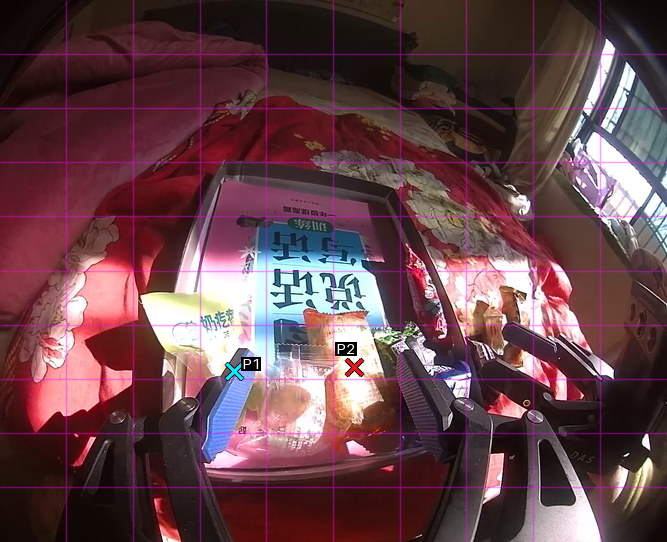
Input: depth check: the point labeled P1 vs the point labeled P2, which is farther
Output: point labeled P2
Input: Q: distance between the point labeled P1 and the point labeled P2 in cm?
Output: 9.2
